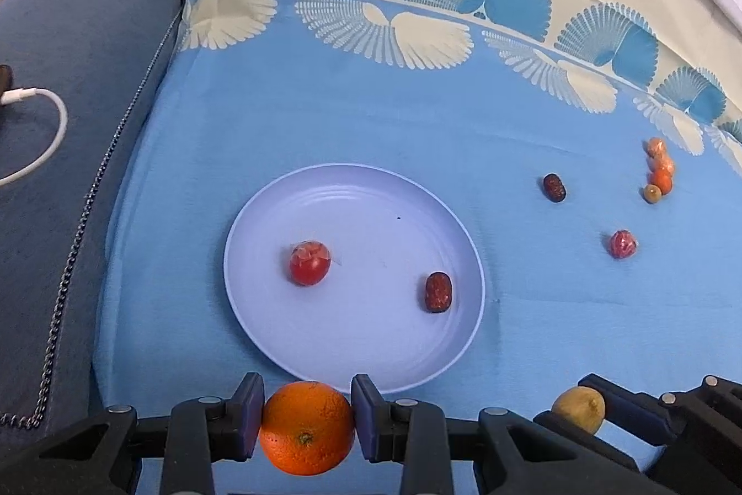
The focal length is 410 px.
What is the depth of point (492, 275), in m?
0.340
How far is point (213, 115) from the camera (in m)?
0.405
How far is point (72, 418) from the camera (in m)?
0.220
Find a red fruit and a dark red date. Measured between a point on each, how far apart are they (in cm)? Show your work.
Red fruit: at (310, 257), depth ≈ 30.1 cm
Dark red date: at (439, 289), depth ≈ 30.8 cm
Gap in the image plane ≈ 10.3 cm
Depth gap = 30.8 − 30.1 = 0.7 cm
Distance = √(gap in the image plane² + depth gap²) = √(10.3² + 0.7²) = 10.3 cm
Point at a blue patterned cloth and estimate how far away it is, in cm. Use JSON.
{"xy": [280, 80], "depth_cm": 44.7}
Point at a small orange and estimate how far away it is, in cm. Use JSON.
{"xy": [308, 431], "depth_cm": 13.2}
